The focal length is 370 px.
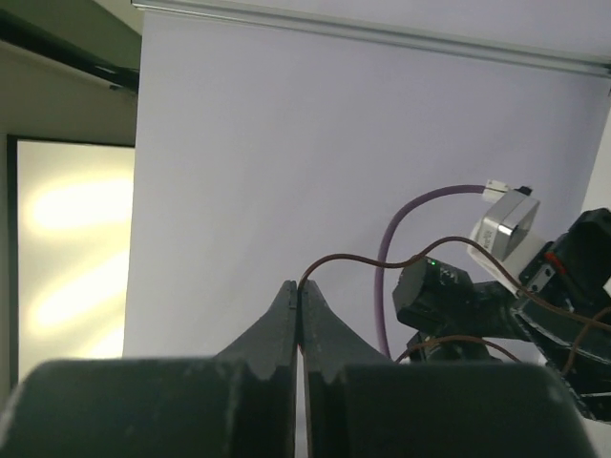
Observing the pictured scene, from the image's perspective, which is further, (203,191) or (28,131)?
(28,131)

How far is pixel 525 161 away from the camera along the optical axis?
77.8 centimetres

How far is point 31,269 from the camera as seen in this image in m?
1.895

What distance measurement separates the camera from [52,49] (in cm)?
165.1

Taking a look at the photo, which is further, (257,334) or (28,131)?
(28,131)

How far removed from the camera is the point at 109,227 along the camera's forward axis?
2503mm

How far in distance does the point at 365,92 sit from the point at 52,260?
6.619ft

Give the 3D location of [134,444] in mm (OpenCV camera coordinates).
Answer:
(-14, 16, 29)

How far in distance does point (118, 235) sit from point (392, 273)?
2.319 meters

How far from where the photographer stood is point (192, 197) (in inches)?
32.11

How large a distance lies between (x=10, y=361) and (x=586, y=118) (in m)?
2.400

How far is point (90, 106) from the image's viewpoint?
2.306m

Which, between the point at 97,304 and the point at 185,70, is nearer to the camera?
the point at 185,70

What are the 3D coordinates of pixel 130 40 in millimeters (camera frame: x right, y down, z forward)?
(-1222, -1342, 2555)

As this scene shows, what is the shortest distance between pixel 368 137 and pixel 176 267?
513 mm

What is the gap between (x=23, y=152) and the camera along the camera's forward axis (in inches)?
72.17

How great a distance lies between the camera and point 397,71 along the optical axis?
75.1 cm

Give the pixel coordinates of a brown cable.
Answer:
[351, 257]
